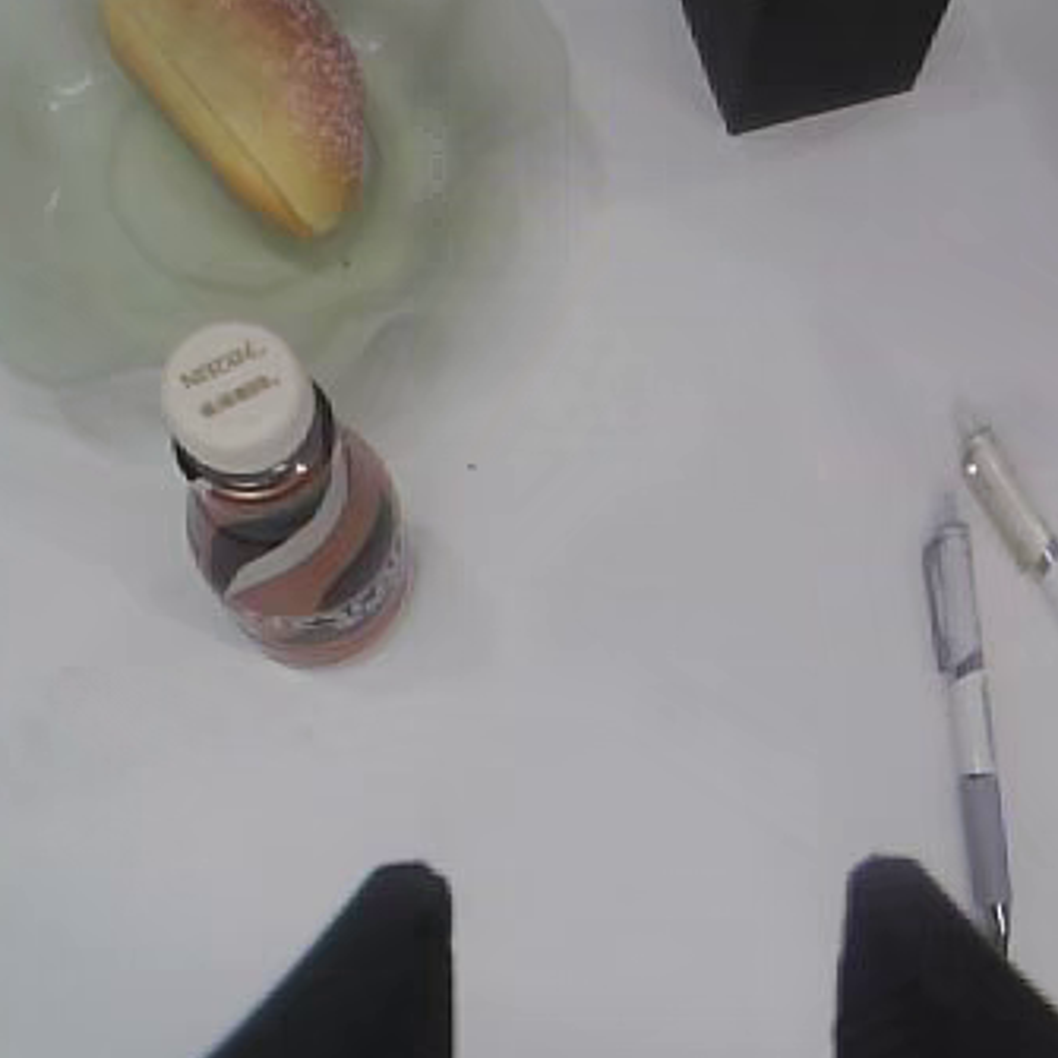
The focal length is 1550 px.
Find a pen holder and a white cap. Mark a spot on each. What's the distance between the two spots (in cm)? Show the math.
Pen holder: at (816, 17), depth ≈ 50.0 cm
White cap: at (232, 393), depth ≈ 34.5 cm
Offset in the image plane ≈ 20.3 cm
Depth offset = 50.0 − 34.5 = 15.5 cm
Distance = √(offset in the image plane² + depth offset²) = √(20.3² + 15.5²) = 25.5 cm
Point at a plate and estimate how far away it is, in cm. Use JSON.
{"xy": [17, 159], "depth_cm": 51.8}
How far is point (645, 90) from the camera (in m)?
0.562
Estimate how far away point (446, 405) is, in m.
0.522
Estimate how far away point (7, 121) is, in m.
0.519
